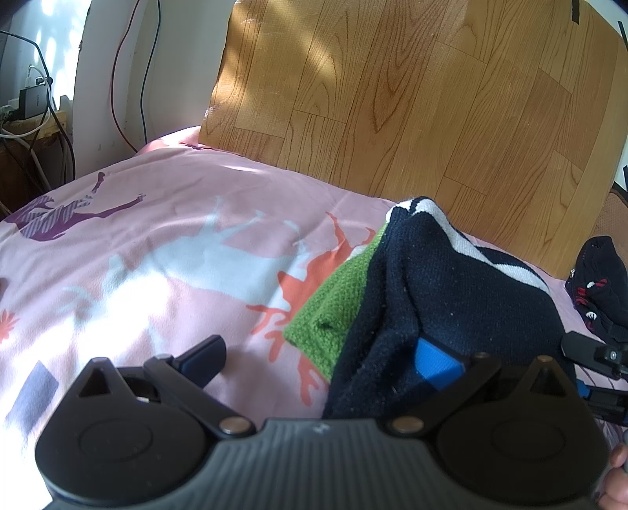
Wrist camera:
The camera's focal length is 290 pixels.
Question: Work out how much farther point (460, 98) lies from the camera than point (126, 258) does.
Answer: ~175 mm.

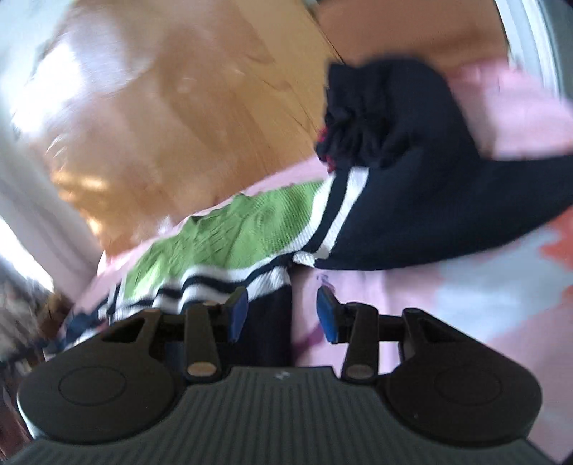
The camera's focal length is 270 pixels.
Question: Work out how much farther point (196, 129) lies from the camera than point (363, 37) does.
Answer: ~112 mm.

